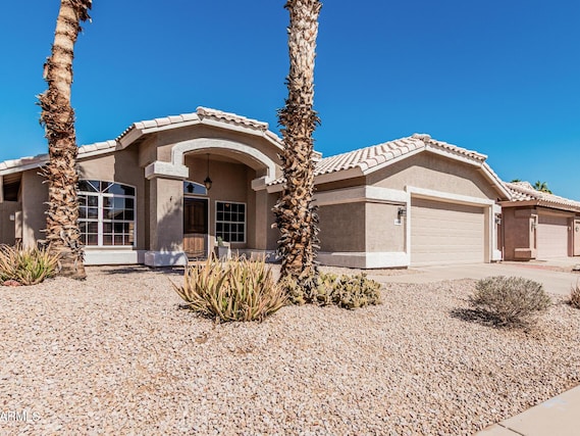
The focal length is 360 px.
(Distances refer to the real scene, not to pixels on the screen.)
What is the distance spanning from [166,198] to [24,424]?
10389mm

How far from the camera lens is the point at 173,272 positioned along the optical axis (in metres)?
11.0

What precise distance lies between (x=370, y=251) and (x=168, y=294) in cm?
763

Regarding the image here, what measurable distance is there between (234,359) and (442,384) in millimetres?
2209

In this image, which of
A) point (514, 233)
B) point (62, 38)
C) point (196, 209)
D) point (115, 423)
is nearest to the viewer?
point (115, 423)

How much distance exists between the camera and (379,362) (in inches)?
165

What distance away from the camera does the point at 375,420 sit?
3.14 m

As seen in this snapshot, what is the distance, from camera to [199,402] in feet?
10.5

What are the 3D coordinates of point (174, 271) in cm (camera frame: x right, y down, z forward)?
(-356, 164, 1131)

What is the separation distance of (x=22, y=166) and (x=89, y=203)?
2224 millimetres

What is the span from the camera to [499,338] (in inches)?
208

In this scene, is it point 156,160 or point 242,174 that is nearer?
point 156,160

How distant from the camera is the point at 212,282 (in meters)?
4.97

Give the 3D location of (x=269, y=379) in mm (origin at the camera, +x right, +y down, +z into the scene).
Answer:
(-201, 1595, 3610)

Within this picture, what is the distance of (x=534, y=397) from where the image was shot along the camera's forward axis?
12.3 ft

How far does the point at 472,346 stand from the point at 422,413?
202 cm

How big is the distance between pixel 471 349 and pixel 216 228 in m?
12.8

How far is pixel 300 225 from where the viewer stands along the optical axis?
634cm

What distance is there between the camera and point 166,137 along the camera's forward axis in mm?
12840

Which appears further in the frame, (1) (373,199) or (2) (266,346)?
(1) (373,199)

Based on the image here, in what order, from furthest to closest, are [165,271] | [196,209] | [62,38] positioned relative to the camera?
[196,209]
[165,271]
[62,38]

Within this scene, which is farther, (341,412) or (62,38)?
(62,38)

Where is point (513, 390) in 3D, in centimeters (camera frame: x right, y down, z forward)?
(237, 183, 384)
